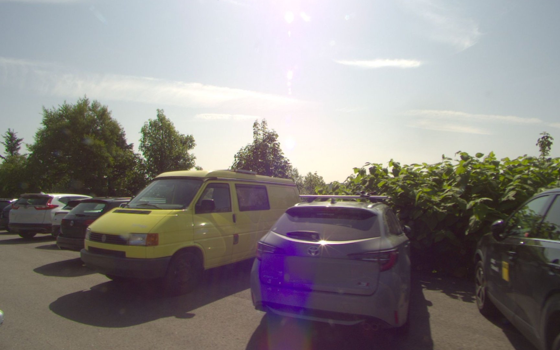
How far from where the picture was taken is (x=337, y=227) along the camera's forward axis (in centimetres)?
330

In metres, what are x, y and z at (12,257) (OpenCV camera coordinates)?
(-6.43, 1.91, 7.71)

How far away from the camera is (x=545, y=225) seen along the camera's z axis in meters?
2.65

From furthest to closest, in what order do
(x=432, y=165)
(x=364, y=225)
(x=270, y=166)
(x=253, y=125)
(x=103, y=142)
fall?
(x=103, y=142), (x=253, y=125), (x=270, y=166), (x=432, y=165), (x=364, y=225)

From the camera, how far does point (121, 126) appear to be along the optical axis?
2573 centimetres

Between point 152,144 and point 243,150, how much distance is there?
12355mm

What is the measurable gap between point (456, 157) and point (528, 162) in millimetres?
1369

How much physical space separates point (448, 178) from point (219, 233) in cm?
544

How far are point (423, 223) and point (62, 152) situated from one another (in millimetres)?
24650

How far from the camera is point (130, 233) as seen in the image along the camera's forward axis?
4530 mm

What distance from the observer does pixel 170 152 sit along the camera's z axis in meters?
26.7

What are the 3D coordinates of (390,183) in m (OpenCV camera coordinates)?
(2.57, 0.20, 7.38)

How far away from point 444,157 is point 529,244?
5726mm

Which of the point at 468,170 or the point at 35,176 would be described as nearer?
the point at 468,170

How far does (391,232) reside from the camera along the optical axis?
3.44 metres

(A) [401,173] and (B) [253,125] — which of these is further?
(B) [253,125]

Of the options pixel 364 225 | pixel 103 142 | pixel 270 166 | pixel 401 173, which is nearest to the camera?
pixel 364 225

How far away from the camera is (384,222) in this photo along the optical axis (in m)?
3.38

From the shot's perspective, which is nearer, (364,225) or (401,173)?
(364,225)

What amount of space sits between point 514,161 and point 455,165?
75.1 inches

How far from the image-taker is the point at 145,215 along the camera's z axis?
4.80 meters

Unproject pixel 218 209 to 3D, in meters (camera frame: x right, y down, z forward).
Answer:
(-1.16, 0.63, 6.03)

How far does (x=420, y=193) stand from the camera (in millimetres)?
6362
